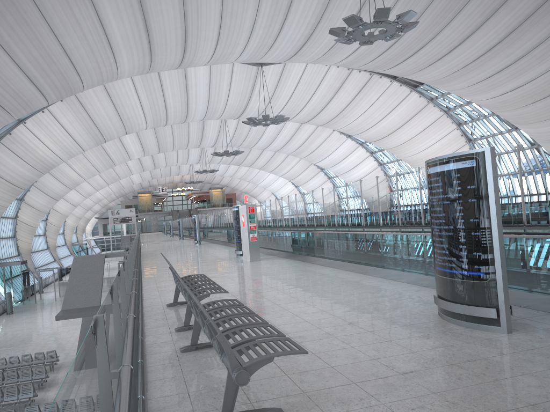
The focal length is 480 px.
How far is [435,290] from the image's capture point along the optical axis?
294 inches

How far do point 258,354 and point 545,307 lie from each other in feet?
13.2

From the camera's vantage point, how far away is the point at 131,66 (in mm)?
27534

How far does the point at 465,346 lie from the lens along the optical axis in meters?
4.44

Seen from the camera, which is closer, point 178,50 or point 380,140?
point 178,50

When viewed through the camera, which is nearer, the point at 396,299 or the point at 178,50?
the point at 396,299

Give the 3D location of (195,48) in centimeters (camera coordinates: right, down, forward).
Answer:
(-458, -914, 2752)

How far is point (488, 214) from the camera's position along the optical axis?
4818mm

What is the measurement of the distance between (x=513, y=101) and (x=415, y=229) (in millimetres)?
29440

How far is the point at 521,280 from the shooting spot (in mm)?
5971

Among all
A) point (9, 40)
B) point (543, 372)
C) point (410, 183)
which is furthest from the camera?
point (9, 40)

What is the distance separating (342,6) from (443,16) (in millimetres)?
6340

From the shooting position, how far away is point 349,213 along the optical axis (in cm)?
1427

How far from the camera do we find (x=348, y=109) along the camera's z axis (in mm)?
47368

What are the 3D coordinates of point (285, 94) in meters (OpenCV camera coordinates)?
(0.98, -10.43, 44.57)

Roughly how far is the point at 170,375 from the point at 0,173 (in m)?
40.5

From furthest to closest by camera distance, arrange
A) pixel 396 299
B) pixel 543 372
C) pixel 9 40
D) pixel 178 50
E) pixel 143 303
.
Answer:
pixel 178 50 > pixel 9 40 > pixel 143 303 > pixel 396 299 > pixel 543 372

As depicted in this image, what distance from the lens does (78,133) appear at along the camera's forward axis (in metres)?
40.5

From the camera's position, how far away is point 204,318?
3.87 metres

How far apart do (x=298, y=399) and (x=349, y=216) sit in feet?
36.3

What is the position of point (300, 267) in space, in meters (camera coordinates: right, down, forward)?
(0.65, 1.59, 12.18)

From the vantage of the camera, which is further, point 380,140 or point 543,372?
point 380,140

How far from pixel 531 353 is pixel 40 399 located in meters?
19.3
